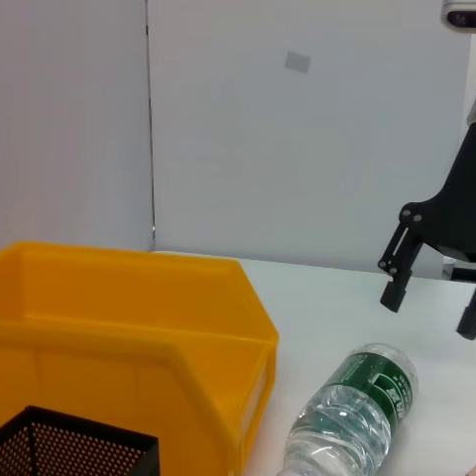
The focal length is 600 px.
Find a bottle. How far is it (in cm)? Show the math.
Position in the image: (346, 425)
Endpoints: (311, 398), (391, 440)
Size in pixels = √((391 - 311)² + (440 - 398)²) = 90 px
Actual size ≈ 5.8 cm
Distance = focal length × actual size / size in pixels = 600 × 5.8 / 90 = 38.7 cm
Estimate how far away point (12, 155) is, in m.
0.54
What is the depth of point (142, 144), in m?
0.79
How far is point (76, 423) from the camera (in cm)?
28.0
